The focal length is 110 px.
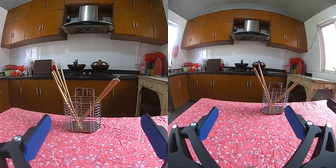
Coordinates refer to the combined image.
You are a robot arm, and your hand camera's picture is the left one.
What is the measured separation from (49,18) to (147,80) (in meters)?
1.886

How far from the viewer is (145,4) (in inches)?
55.24

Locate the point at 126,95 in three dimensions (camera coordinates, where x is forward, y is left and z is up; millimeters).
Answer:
(1488, -619, -175)

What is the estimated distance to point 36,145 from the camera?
0.245 ft

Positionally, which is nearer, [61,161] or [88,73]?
[61,161]

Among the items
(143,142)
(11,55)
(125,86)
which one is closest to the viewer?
(143,142)

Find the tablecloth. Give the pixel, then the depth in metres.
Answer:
[114, 156], 0.259 metres

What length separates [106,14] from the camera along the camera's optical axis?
1.871m

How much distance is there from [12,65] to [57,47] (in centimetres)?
108.7

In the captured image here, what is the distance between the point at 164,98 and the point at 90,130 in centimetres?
69.9

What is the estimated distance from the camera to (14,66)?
6.634ft

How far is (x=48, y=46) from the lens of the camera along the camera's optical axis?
2.114 metres

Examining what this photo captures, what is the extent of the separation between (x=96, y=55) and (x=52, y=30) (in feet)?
3.104

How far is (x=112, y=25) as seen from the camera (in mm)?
1669

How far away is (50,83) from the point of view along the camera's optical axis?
159.5 cm

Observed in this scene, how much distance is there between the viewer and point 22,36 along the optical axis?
1.776 m

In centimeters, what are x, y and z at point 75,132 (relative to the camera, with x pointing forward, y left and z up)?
(39.8, 3.9, -19.2)

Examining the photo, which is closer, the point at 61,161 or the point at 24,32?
the point at 61,161
